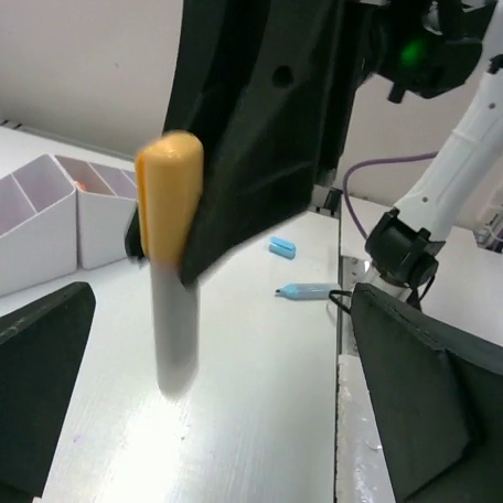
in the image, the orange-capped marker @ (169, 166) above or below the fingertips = Above.
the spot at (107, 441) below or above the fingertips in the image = Below.
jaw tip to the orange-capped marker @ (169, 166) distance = 4.8 centimeters.
